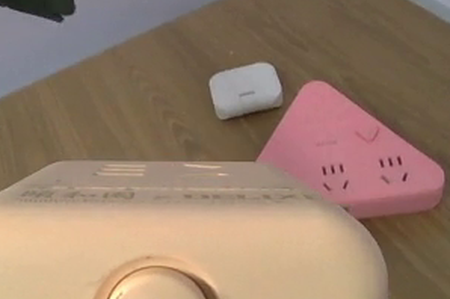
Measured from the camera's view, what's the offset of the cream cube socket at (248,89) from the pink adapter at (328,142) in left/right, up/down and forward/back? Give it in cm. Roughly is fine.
Left by 5 cm / up by 5 cm / forward by 10 cm.
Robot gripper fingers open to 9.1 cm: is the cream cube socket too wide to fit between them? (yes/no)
No.
